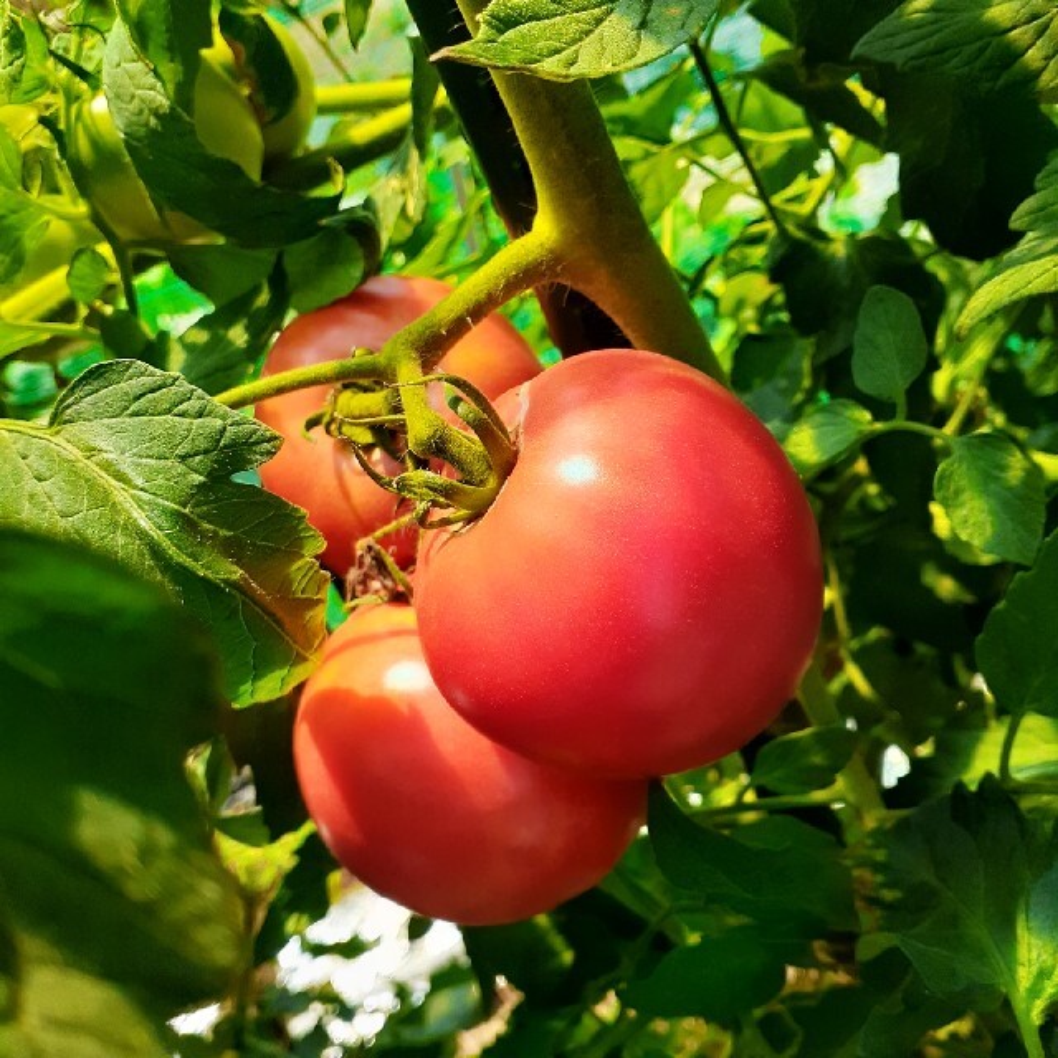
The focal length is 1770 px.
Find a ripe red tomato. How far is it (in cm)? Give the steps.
Location: (627, 574)
Edge pixels: (554, 759), (703, 376)
Apparent size = sqrt((703 - 554)^2 + (759 - 376)^2) = 411 px
True size: about 8.3 cm
Distance = focal length * true size / apparent size = 1770 * 8.3 / 411 = 35.7 cm
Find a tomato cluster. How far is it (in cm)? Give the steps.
Location: (546, 620)
Edge pixels: (407, 903), (675, 362)
Apparent size = sqrt((675 - 407)^2 + (903 - 362)^2) = 604 px
True size: about 12.5 cm
Distance = focal length * true size / apparent size = 1770 * 12.5 / 604 = 36.6 cm
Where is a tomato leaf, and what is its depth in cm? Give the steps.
Location: (195, 164)
Edge pixels: (103, 76), (290, 242)
Apparent size = sqrt((290 - 103)^2 + (242 - 76)^2) = 250 px
True size: about 5.9 cm
Distance = focal length * true size / apparent size = 1770 * 5.9 / 250 = 41.8 cm
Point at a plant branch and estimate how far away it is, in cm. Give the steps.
Location: (734, 133)
Edge pixels: (691, 42), (782, 233)
Apparent size = sqrt((782 - 691)^2 + (233 - 42)^2) = 212 px
True size: about 5.7 cm
Distance = focal length * true size / apparent size = 1770 * 5.7 / 212 = 47.6 cm
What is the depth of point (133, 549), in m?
0.346
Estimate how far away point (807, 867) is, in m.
0.436
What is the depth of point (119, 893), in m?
0.211
